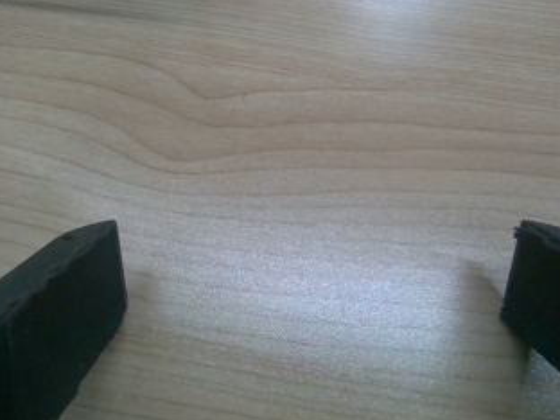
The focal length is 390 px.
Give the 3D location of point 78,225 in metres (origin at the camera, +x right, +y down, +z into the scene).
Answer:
(-0.056, 0.004, 0.107)

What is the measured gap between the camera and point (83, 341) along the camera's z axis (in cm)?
6.8

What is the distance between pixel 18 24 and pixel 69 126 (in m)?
0.06

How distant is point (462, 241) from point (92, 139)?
11.2 cm

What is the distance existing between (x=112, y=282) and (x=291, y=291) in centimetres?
4.3

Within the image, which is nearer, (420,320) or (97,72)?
(420,320)

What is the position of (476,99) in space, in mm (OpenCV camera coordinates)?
(64, -36, 126)

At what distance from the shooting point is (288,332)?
94 millimetres

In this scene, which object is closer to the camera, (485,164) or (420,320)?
(420,320)

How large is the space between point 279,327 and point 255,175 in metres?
0.04

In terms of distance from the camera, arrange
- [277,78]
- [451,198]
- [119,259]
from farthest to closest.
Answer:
1. [277,78]
2. [451,198]
3. [119,259]

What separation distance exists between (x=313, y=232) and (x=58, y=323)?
0.06m

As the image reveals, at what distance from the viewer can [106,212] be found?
109mm

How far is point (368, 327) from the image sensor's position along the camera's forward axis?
0.10 m

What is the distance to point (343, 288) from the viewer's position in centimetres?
9.9

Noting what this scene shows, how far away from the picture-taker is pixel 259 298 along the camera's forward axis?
0.10 meters

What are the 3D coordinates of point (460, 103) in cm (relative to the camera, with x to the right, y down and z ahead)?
(5.8, -3.4, 12.6)

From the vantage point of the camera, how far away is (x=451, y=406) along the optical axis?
8.6 cm

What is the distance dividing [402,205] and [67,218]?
9.4 centimetres

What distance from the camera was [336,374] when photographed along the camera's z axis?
0.09 metres

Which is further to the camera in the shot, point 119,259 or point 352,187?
point 352,187

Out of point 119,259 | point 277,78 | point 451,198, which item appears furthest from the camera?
point 277,78

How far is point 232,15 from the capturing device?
0.15 m
